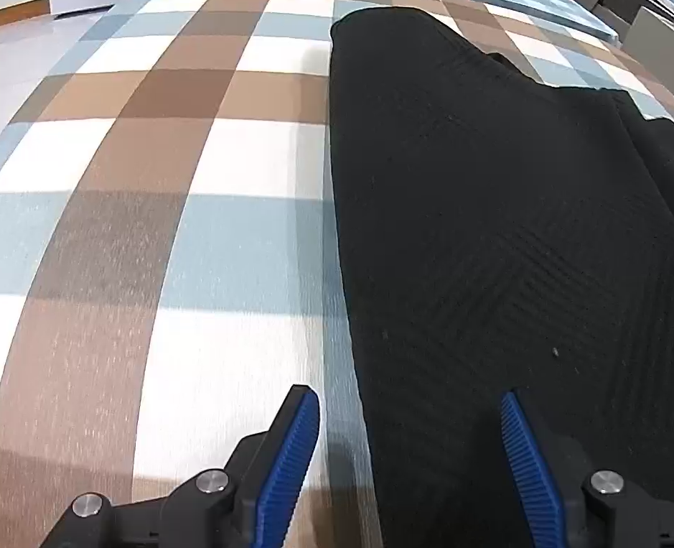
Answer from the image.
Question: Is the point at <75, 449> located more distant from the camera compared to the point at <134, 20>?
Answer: no

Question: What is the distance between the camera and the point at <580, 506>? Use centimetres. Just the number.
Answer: 6.7

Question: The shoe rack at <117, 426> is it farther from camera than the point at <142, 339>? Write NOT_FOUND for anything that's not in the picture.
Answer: NOT_FOUND

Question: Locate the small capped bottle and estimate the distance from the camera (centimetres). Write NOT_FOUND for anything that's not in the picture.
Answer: NOT_FOUND

